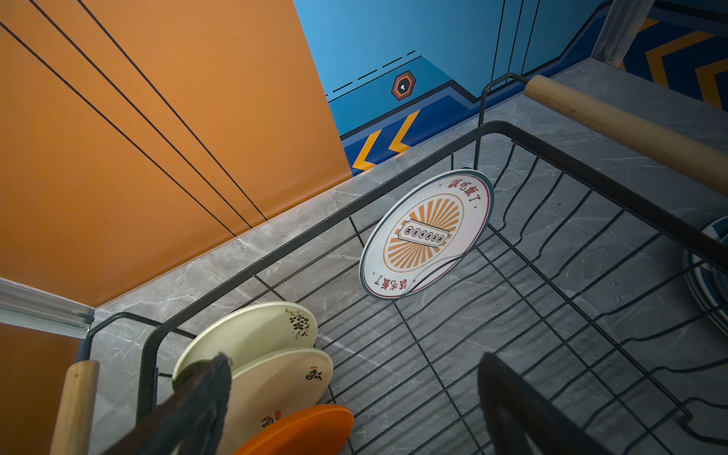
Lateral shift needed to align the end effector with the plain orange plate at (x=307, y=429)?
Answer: Centering the tool tip on the plain orange plate at (x=307, y=429) calls for a sideways translation of 3.9 cm left.
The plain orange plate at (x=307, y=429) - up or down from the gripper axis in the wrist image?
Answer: To point straight at the plain orange plate at (x=307, y=429), the robot's hand shifts in its camera picture down.
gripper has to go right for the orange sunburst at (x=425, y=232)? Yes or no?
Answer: Yes
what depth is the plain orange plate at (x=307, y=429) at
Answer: The plain orange plate at (x=307, y=429) is at a depth of 21.9 cm.
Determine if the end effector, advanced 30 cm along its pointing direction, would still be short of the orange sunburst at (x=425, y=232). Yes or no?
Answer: No
